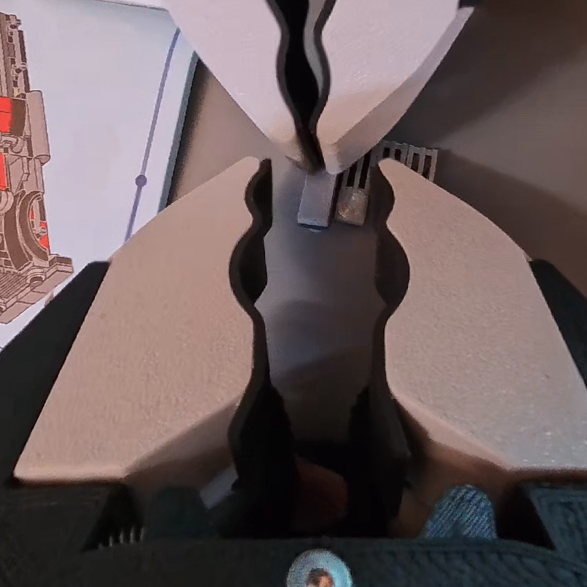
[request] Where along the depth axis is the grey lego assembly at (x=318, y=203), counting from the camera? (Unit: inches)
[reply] Close to 5.7 inches.
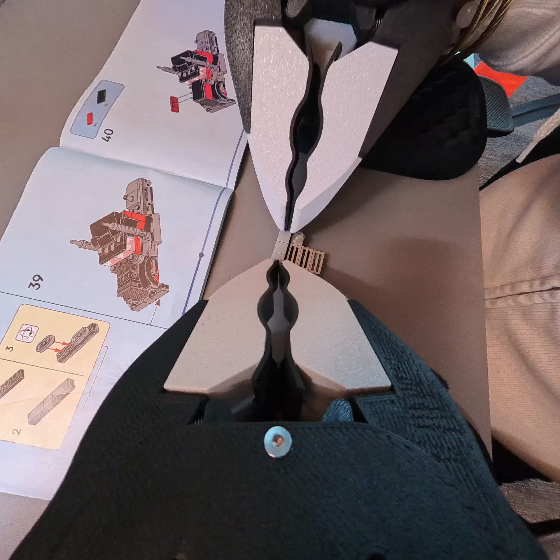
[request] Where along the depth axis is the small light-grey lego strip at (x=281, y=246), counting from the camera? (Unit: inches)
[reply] Close to 6.1 inches.
